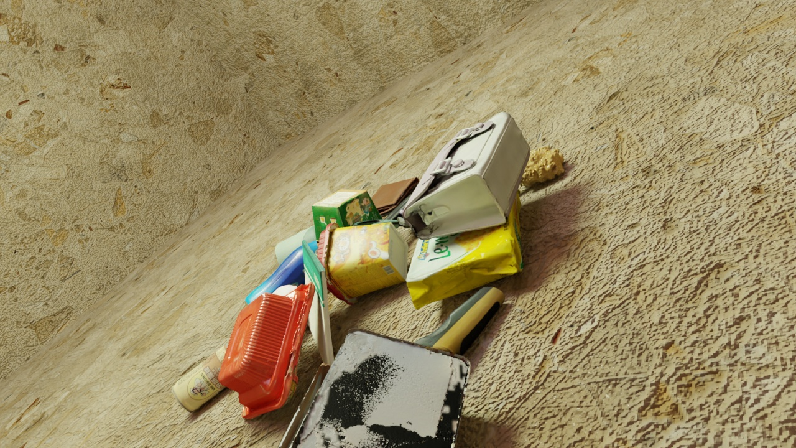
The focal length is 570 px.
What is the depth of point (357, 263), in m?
0.874
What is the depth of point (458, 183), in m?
0.775
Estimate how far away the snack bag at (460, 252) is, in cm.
82.3
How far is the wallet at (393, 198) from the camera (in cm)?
129.5
